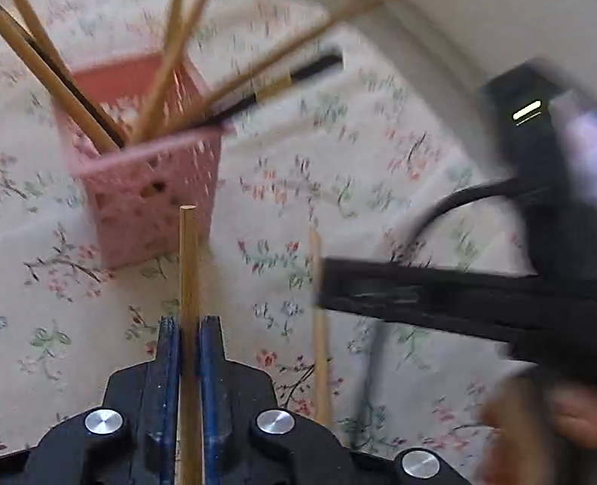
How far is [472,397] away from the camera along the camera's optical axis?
0.278 m

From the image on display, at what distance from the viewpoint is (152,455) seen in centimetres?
7.5

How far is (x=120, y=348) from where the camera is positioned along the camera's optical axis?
0.243 m

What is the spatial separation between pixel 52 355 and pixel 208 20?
0.338 m

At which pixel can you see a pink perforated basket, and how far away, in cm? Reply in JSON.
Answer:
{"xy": [145, 170], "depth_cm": 20.4}

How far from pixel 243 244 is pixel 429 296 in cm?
16.6

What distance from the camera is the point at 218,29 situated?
0.410 m

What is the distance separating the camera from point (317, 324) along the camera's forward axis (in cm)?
28.0

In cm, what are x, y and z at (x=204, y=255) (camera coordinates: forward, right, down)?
(28.6, -5.8, 0.8)

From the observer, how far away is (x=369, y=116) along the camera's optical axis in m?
0.391

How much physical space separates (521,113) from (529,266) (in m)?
0.053

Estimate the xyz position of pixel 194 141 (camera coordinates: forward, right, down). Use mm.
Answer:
(203, -46, -46)

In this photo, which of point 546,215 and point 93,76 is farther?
point 93,76

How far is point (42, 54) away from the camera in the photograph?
0.179m

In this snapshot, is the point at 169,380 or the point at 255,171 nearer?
the point at 169,380

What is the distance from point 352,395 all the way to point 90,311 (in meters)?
0.161

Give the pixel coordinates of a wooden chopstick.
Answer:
(190, 404)

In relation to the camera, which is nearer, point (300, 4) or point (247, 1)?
point (247, 1)

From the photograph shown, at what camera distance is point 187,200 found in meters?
0.245
